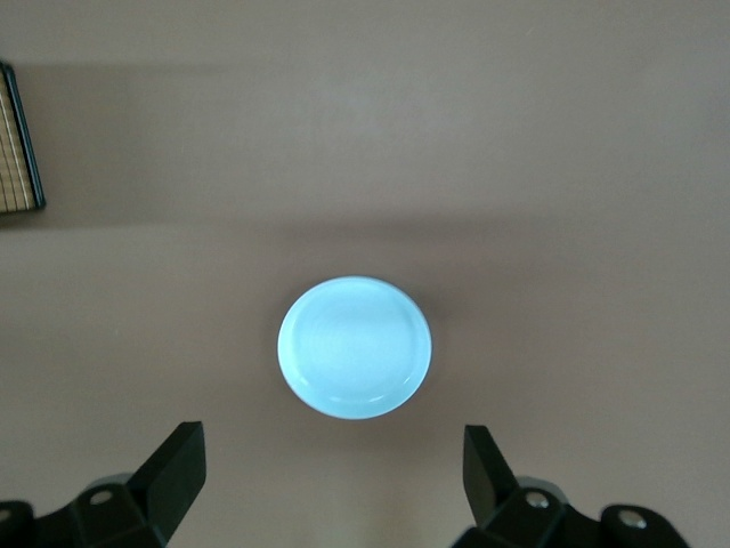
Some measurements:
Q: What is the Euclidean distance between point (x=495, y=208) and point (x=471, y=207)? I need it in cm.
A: ~2.8 cm
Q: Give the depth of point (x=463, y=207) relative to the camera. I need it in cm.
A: ~51.2 cm
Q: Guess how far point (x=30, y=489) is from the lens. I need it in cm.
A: ~61.4 cm
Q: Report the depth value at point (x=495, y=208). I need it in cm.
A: ~51.1 cm
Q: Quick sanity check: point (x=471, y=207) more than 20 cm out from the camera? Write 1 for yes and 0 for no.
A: 1
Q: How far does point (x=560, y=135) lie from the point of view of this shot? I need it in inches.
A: ~19.3 in
